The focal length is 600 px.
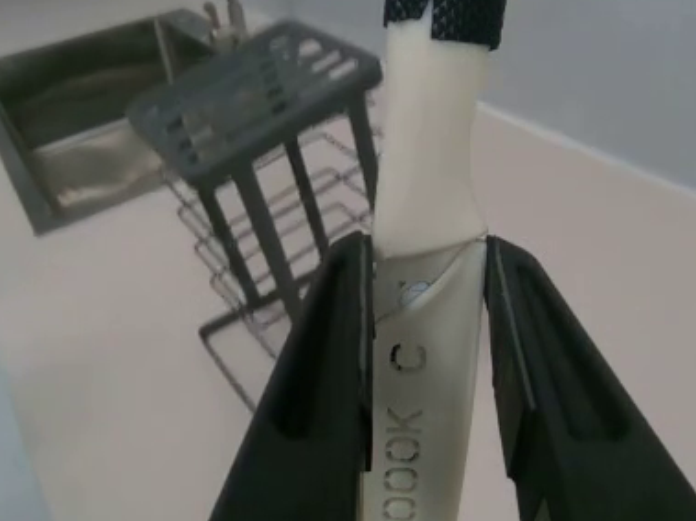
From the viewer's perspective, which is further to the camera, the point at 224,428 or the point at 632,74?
the point at 632,74

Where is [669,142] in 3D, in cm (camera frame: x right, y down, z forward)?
(29.0, -10.7, 52.9)

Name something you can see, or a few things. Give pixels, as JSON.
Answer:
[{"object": "knife", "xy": [423, 182]}]

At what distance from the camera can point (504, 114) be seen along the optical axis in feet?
2.253

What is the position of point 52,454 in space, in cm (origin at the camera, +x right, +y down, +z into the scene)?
(-19.6, 12.9, 40.9)

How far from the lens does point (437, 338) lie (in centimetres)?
11.0

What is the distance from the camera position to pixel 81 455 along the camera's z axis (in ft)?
1.322

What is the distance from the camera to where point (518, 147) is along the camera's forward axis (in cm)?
64.5

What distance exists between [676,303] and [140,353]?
40.9 cm

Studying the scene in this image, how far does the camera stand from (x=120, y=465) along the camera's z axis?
393 millimetres

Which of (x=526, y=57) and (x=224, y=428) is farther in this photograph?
(x=526, y=57)

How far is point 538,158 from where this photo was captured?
2.062ft

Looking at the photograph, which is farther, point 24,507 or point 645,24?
point 24,507

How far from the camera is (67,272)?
57.1cm

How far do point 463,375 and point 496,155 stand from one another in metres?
0.569

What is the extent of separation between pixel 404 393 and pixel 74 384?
0.409 meters

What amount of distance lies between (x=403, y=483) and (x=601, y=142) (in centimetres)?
55.3

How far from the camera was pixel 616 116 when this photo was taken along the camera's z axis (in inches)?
22.17
